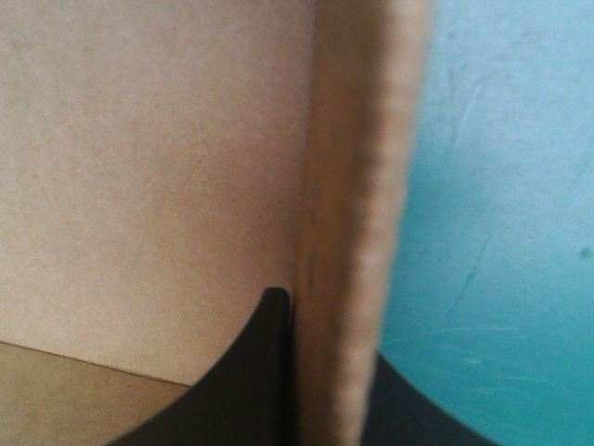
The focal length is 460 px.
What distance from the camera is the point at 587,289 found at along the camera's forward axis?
164 mm

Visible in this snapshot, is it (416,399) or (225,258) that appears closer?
(416,399)

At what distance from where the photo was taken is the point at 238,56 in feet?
0.500

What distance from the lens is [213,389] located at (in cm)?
7.4

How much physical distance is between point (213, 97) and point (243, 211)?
0.135ft

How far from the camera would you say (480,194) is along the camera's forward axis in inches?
6.36

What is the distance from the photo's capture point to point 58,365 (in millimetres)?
186

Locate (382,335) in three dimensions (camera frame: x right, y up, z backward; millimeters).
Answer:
(34, -52, -179)

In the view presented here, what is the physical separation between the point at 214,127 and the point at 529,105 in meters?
0.106

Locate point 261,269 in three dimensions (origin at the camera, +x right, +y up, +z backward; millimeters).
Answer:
(-13, -25, -170)

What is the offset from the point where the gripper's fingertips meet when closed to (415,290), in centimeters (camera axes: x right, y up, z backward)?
(4.4, -0.1, -5.1)

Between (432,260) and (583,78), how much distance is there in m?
0.077

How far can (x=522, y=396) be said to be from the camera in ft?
0.584

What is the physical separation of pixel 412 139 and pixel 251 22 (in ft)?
0.220

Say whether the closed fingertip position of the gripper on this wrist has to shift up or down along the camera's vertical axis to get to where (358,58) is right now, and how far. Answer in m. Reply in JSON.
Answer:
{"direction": "up", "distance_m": 0.074}

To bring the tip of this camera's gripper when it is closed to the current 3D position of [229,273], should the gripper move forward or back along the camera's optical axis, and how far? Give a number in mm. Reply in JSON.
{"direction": "forward", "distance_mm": 50}

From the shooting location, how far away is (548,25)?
147 millimetres

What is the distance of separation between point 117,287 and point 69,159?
5.2 centimetres

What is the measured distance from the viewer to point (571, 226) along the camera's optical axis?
0.160 meters

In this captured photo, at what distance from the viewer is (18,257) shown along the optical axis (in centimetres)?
18.4

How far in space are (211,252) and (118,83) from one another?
0.068 meters

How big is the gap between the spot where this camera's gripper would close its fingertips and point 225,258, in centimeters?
5.7

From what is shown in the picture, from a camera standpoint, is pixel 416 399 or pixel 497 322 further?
pixel 497 322

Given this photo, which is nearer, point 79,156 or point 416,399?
point 416,399

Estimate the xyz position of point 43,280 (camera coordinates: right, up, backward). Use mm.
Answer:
(-101, -32, -185)
